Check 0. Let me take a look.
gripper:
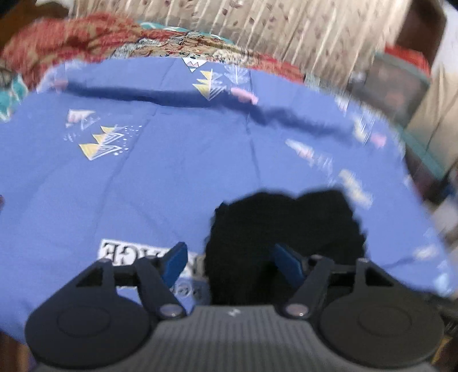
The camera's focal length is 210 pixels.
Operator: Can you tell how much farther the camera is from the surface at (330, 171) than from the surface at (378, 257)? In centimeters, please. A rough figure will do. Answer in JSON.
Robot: {"estimate_cm": 18}
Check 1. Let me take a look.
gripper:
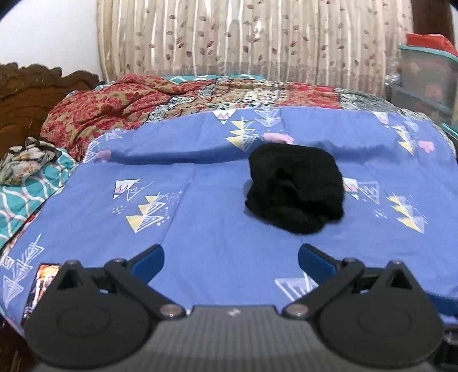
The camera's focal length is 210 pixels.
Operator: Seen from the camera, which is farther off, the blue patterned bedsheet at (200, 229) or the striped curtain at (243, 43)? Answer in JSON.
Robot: {"estimate": "striped curtain"}
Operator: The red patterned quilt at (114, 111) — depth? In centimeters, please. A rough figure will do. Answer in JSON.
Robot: {"estimate_cm": 77}
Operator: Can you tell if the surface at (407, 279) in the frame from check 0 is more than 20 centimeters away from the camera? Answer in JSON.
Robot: {"estimate": true}
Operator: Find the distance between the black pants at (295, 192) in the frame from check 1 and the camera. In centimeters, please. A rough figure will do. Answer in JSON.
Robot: {"estimate_cm": 37}
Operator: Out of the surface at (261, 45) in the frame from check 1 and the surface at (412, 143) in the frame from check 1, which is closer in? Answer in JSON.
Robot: {"estimate": "surface at (412, 143) in the frame from check 1"}
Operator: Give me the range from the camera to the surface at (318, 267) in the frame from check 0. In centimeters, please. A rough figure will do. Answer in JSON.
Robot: {"estimate_cm": 9}
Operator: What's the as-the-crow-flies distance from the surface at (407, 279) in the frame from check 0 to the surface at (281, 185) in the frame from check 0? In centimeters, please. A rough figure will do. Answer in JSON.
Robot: {"estimate_cm": 34}
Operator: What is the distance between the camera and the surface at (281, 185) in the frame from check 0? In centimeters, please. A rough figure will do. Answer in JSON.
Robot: {"estimate_cm": 40}
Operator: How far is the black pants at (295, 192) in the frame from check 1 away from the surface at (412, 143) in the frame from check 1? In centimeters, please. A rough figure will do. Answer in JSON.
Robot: {"estimate_cm": 58}
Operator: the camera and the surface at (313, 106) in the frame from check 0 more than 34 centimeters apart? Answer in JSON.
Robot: {"estimate": true}
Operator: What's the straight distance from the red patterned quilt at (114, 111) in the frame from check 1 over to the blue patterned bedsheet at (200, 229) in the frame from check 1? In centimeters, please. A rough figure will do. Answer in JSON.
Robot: {"estimate_cm": 73}
